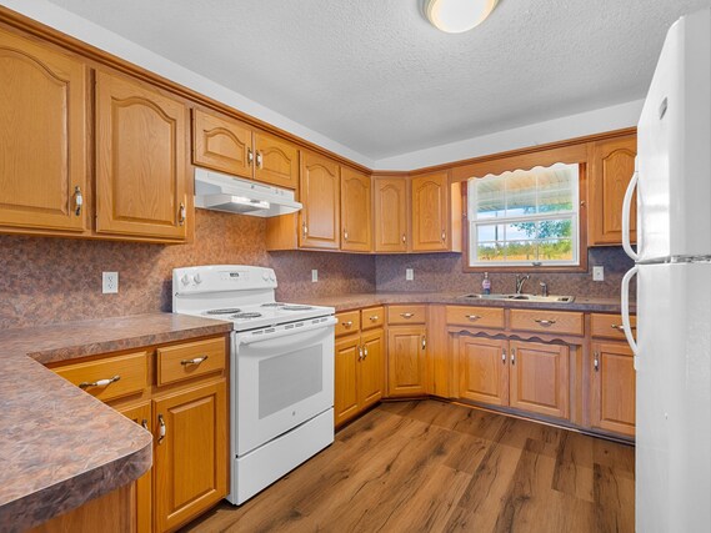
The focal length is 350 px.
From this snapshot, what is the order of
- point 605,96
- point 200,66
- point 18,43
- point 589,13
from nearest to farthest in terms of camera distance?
point 18,43 < point 589,13 < point 200,66 < point 605,96

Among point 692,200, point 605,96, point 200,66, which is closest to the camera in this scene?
point 692,200

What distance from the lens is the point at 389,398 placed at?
2978mm

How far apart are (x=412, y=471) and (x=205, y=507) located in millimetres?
1080

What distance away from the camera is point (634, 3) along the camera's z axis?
5.44ft

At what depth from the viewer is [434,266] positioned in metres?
3.55

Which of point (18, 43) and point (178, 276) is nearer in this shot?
point (18, 43)

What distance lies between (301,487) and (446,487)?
76 centimetres

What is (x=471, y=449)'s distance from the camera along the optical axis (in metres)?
2.20

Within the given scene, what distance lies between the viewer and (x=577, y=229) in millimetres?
2886

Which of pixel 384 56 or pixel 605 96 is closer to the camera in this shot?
pixel 384 56

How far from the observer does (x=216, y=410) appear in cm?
164

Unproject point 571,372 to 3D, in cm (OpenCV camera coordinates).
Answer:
(146, 72, 241)

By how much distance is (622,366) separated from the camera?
2.23 meters

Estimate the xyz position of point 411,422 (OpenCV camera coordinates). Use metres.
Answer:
(0.41, 1.15, 2.59)

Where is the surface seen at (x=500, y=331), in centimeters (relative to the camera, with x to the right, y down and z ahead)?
(108, 48, 264)

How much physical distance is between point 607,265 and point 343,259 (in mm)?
2184

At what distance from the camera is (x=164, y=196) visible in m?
1.77

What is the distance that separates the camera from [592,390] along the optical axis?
2.34 m

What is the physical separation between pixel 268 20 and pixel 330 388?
2.09 m

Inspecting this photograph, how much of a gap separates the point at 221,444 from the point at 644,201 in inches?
76.9

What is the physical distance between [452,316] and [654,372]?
182 cm
